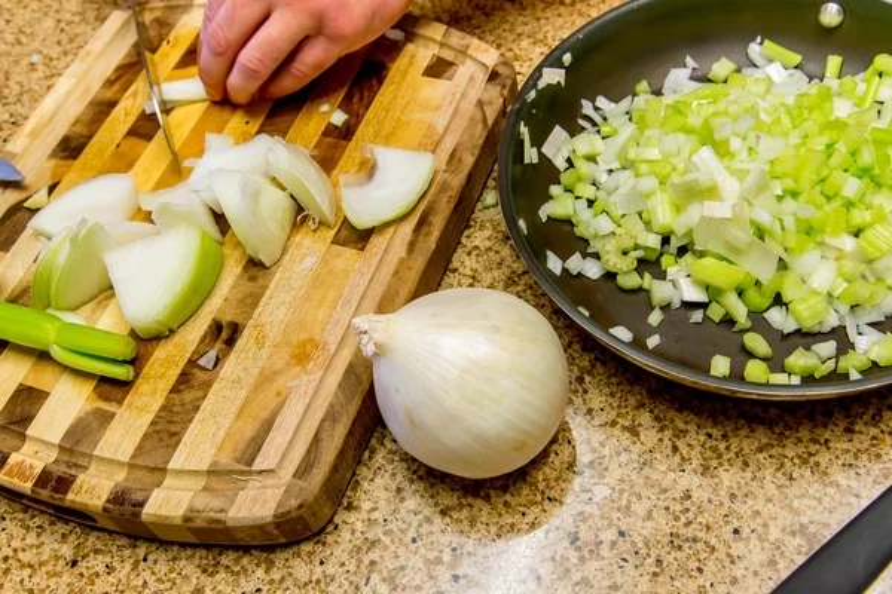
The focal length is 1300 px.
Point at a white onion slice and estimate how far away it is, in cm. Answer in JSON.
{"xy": [89, 204], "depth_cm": 62.2}
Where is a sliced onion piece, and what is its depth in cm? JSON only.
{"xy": [164, 278], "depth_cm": 58.3}
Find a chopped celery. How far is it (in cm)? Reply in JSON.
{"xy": [717, 273], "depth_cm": 56.5}
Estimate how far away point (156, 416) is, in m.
0.56
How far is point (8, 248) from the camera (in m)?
0.63
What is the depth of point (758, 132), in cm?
60.5
